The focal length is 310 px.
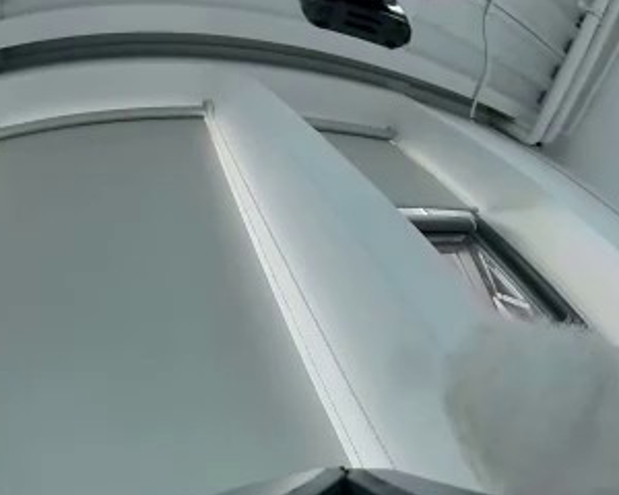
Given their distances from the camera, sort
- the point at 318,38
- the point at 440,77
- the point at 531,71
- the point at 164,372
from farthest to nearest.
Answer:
the point at 531,71 > the point at 440,77 > the point at 318,38 > the point at 164,372

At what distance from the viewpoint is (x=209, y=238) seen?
585 millimetres

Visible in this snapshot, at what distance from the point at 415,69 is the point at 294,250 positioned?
4.600 feet

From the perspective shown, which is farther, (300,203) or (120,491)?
(300,203)

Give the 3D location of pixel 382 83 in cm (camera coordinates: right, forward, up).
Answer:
(36.8, 160.3, 88.5)

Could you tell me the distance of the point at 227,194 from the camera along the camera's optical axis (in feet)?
2.363

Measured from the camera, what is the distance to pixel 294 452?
303 mm

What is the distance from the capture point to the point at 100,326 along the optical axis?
0.388 metres

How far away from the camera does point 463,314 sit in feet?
0.857

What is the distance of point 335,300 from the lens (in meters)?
0.372

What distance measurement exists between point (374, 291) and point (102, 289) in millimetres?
409

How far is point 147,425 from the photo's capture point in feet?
0.972

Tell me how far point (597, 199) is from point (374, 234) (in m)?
1.509

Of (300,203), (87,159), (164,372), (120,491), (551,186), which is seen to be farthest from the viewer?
(551,186)

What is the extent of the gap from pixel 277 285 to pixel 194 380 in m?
0.209

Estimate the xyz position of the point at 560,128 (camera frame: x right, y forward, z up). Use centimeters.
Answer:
(168.5, 178.7, 91.7)

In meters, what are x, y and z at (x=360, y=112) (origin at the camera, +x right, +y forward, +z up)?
(0.214, 1.374, 0.608)

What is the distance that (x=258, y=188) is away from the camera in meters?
0.609

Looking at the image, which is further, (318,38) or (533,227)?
(318,38)

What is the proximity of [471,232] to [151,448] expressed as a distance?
109.6 cm

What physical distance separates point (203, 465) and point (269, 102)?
2.449 ft

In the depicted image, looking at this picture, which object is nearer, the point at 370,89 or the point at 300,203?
the point at 300,203

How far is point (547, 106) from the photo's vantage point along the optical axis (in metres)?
1.725
